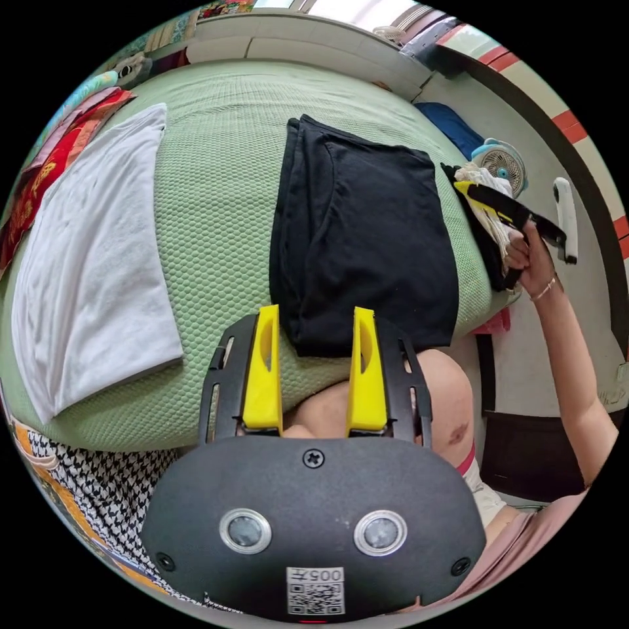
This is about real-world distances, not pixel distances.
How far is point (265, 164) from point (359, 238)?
6.63 inches

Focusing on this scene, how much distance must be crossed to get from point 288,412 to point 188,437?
127 mm

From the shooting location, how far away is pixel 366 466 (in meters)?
0.04

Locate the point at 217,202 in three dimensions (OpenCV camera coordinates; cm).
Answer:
(-11.5, -13.2, 16.8)

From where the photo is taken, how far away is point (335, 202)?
220 millimetres

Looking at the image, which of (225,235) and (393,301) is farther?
(393,301)

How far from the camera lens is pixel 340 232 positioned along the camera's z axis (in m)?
0.22

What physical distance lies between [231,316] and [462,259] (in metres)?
0.43

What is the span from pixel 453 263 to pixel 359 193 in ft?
0.68

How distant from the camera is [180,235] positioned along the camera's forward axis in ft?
0.50

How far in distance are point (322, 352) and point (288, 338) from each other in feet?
0.13

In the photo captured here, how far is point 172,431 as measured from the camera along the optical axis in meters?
0.14

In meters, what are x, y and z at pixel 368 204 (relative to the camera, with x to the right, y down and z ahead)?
(0.075, -0.170, 0.241)

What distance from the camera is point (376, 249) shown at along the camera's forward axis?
0.23 meters

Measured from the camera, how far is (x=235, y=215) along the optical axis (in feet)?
0.58

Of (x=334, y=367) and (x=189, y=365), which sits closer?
(x=189, y=365)

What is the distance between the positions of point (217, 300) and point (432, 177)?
0.47 m

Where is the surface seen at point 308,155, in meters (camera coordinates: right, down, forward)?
(-0.014, -0.242, 0.212)

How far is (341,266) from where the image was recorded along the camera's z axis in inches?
8.26

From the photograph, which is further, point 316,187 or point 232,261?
point 316,187

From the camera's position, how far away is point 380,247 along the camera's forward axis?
0.23 meters
